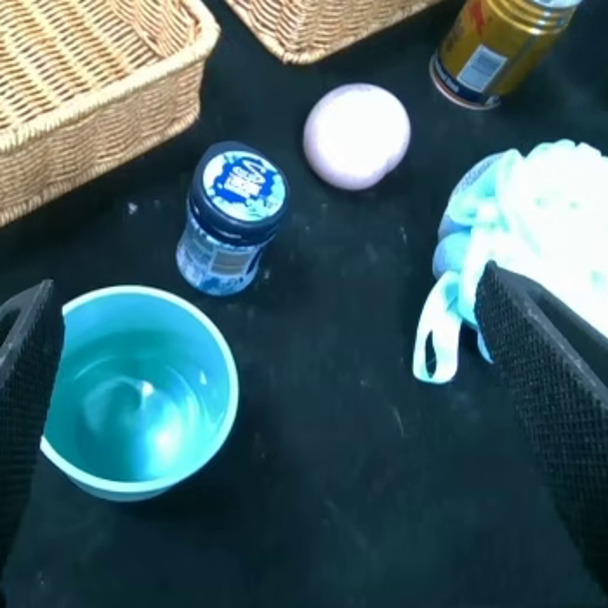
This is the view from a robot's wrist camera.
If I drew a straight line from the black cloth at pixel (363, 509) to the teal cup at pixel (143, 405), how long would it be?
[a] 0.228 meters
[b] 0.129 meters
[b]
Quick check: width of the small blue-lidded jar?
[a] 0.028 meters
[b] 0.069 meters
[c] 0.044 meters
[c]
